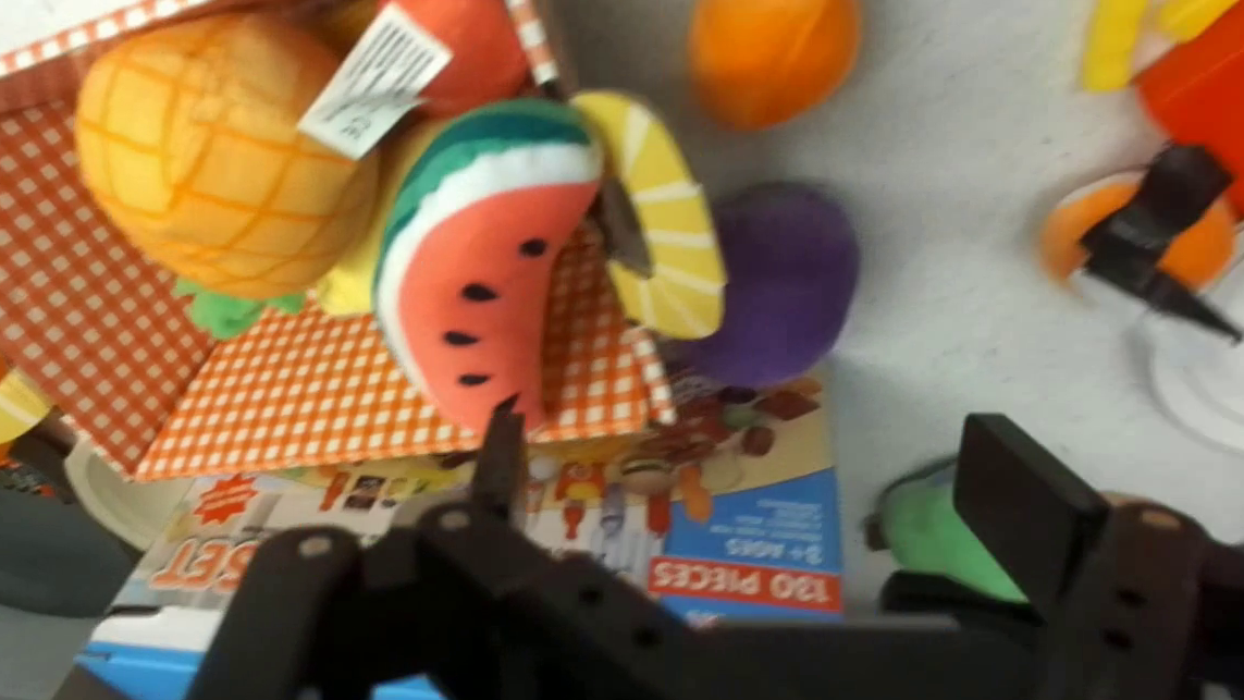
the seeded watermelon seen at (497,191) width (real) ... 5 cm
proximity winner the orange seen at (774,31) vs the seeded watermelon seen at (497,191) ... The seeded watermelon
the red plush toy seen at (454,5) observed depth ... 22 cm
